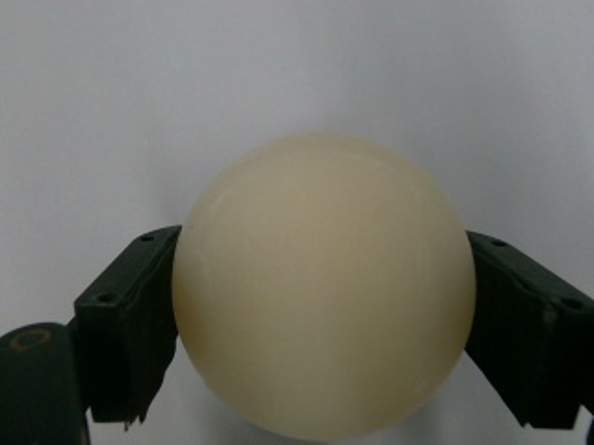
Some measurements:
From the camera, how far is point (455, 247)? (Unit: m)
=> 0.079 meters
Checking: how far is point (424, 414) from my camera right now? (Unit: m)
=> 0.118 meters
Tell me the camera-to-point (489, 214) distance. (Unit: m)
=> 0.119 meters
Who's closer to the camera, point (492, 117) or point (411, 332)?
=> Point (411, 332)
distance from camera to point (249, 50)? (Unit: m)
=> 0.116 meters
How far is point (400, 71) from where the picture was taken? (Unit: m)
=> 0.118 meters
